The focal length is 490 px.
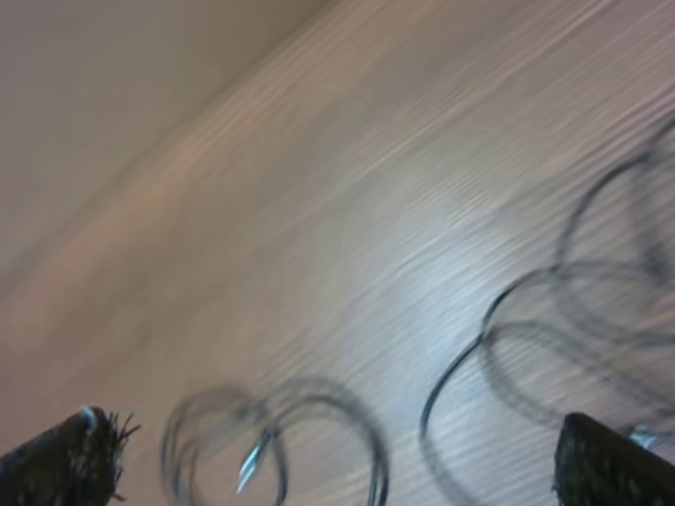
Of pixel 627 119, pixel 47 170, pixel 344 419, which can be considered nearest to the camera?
pixel 627 119

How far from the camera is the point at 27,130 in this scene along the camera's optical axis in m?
0.435

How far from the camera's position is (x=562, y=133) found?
0.380 m

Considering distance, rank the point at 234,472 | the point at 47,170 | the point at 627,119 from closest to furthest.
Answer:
the point at 627,119 < the point at 234,472 < the point at 47,170

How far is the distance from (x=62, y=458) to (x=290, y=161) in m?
0.407

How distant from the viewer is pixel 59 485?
73 mm

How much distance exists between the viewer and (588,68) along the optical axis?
37.9 centimetres

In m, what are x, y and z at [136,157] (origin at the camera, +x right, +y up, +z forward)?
(-0.217, 0.103, 0.530)

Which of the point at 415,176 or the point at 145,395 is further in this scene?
the point at 145,395

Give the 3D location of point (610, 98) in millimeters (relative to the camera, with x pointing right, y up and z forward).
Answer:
(210, 119, 371)

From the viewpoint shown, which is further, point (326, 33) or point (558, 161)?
point (326, 33)

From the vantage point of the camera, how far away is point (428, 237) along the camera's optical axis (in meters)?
0.409

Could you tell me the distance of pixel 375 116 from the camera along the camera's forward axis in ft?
1.439

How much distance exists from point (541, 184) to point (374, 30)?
20.8 cm

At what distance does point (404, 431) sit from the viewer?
0.397 m

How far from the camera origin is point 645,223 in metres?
0.352

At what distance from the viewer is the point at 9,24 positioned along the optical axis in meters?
0.351

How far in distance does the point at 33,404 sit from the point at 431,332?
45.3 centimetres

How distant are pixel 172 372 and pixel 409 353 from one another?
23.9cm

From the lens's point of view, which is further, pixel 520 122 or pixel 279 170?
pixel 279 170

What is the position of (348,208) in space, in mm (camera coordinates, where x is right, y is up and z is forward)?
(10, 40, 438)

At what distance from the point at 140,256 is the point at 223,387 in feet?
0.548

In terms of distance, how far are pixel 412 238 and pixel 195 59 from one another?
261 millimetres
